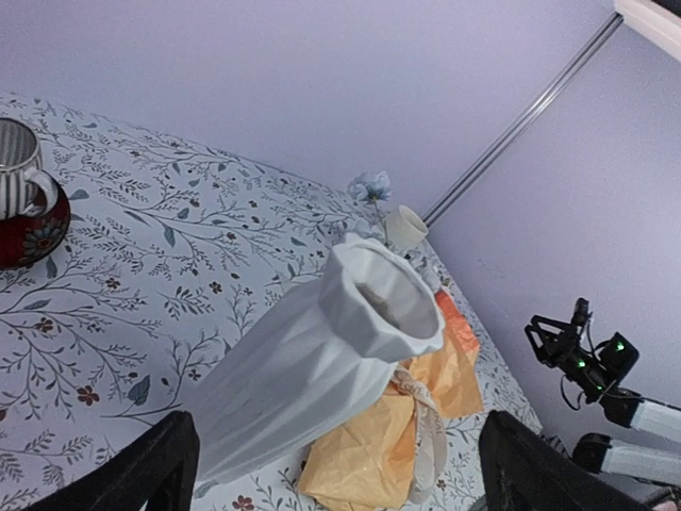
Prompt: Distance between end-effector fingertips and the red saucer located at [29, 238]?
Response: about 36.5 centimetres

Prompt: How much distance separates the camera from the vase located at [317, 359]?
Response: about 15.9 centimetres

